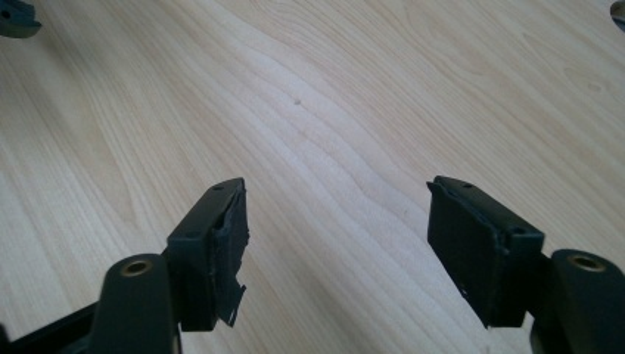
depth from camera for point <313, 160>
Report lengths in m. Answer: 0.185 metres
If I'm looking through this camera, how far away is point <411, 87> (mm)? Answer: 213 millimetres
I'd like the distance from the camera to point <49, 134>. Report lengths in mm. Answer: 175 millimetres
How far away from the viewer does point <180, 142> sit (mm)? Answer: 181 millimetres
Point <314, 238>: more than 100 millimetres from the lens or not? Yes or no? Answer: Yes
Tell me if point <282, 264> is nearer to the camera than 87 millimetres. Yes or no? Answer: No
